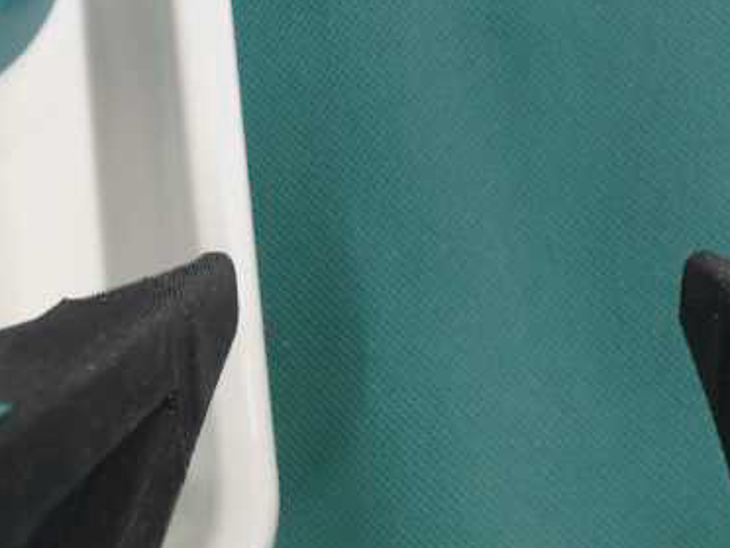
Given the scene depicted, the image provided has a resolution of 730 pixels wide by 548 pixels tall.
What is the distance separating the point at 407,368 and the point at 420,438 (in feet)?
0.05

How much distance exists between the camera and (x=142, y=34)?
25.8 cm

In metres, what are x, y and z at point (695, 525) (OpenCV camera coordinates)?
(0.062, 0.047, 0.235)

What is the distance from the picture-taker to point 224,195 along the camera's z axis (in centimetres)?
21.0

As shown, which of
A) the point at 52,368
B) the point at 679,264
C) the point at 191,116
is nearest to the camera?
the point at 52,368

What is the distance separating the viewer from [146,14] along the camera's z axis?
0.848 feet

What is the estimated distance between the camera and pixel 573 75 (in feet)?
0.81

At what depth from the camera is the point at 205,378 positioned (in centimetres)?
15.7

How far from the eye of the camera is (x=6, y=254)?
0.26 meters

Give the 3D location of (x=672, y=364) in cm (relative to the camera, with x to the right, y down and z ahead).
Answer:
(5.9, 1.7, 23.8)

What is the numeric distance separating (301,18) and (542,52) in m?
0.05

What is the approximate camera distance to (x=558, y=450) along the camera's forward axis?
0.786 feet

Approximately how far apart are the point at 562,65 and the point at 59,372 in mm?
154

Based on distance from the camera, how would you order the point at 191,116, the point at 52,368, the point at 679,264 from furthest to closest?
1. the point at 679,264
2. the point at 191,116
3. the point at 52,368

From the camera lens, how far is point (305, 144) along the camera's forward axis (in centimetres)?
25.2

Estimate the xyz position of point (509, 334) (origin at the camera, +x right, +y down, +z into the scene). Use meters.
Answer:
(0.028, 0.012, 0.243)

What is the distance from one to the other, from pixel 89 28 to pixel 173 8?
0.05 m

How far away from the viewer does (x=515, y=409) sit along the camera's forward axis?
0.24m

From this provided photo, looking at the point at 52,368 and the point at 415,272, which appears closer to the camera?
the point at 52,368

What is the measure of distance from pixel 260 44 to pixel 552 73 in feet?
0.20

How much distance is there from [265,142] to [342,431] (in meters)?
0.06

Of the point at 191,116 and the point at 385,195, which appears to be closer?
the point at 191,116

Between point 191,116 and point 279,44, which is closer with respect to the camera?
point 191,116
